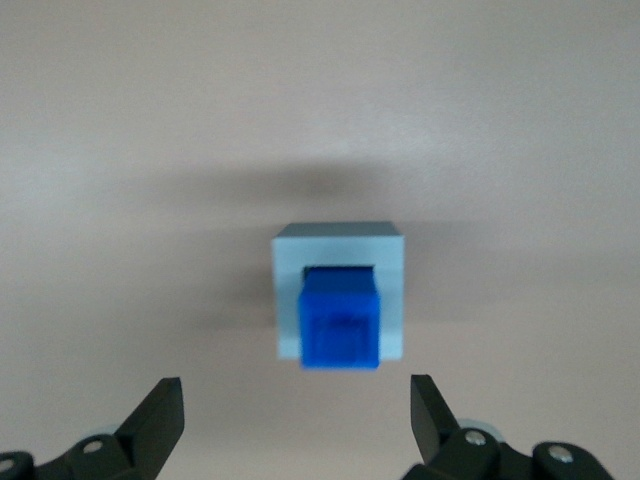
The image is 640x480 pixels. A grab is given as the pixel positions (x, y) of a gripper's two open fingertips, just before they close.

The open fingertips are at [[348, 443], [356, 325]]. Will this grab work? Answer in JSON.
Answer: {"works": false, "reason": "finger_hits_object"}

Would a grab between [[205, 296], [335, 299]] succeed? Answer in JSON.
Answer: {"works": false, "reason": "finger_hits_object"}

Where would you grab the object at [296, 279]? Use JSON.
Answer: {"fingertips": [[275, 324], [408, 326]]}

